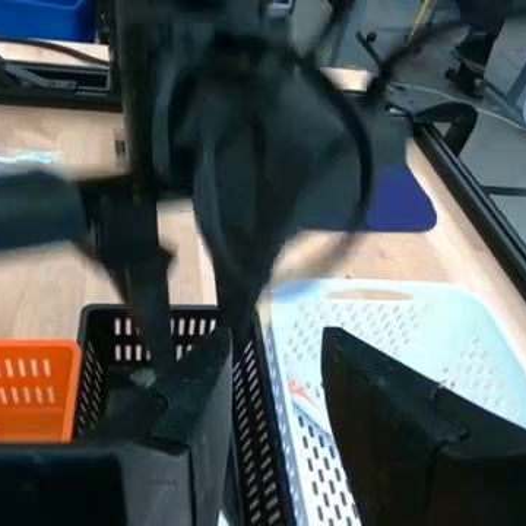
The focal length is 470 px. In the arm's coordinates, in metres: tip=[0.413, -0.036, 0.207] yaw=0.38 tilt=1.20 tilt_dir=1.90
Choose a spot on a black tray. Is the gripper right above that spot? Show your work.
Black tray: at (257, 498)
Spot straight below the gripper: below the picture
Gap right in the picture ≈ 0.028 m
Gap up in the picture ≈ 0.035 m
Picture right, in the arm's axes = (cos(yaw), sin(yaw)) = (cos(0.38), sin(0.38)) = (0.929, 0.371)
Picture up, in the arm's axes = (-sin(yaw), cos(yaw)) = (-0.371, 0.929)
Move = gap right × picture right + gap up × picture up = 0.028 × (0.929, 0.371) + 0.035 × (-0.371, 0.929) = (0.013, 0.043) m
Target = tip + move = (0.413, -0.036) + (0.013, 0.043) = (0.426, 0.007) m
Length of the move = √(0.013² + 0.043²) = 0.045 m
Lined up (within 0.02 m)? 0.045 ≥ 0.02, so no
